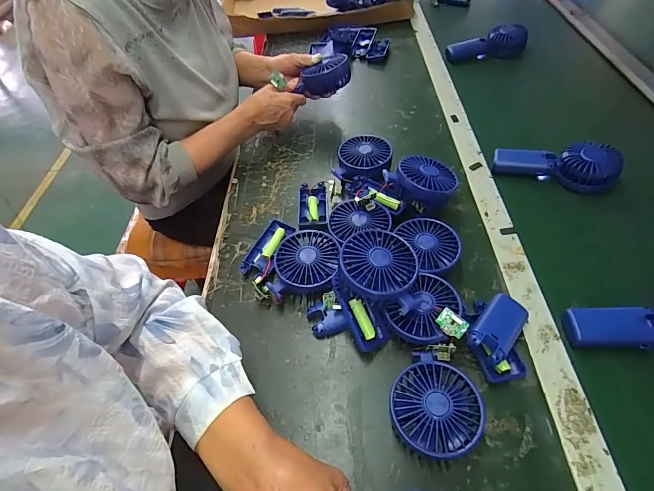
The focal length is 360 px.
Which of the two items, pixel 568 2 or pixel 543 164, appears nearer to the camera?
pixel 543 164

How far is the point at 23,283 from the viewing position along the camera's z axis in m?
0.208

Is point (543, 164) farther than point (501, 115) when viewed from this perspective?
No

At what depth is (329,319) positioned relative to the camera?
17.50 inches

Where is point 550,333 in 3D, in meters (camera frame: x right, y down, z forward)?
(0.258, 0.102, 0.413)

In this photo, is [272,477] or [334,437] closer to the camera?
[272,477]

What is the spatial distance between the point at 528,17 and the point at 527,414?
108.4cm

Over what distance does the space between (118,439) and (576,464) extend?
1.290 ft

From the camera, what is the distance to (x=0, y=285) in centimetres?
19.7

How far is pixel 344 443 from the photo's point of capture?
1.208 ft

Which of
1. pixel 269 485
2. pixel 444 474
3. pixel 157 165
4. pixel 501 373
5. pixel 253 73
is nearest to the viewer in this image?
pixel 269 485

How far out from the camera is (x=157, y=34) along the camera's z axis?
0.553m

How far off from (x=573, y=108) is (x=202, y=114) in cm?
83.0

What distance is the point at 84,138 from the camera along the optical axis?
0.527m

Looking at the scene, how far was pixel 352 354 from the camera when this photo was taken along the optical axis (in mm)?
426

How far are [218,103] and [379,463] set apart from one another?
0.619 metres

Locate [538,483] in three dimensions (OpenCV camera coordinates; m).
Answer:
(0.197, 0.222, 0.330)

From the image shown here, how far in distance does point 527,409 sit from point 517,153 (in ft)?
1.353

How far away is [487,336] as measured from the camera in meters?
0.385

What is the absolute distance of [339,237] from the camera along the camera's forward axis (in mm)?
497

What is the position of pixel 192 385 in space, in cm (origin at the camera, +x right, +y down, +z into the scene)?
(-11.9, 12.4, 32.4)

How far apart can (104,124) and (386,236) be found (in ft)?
1.365

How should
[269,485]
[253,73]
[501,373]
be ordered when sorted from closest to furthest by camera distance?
[269,485] < [501,373] < [253,73]
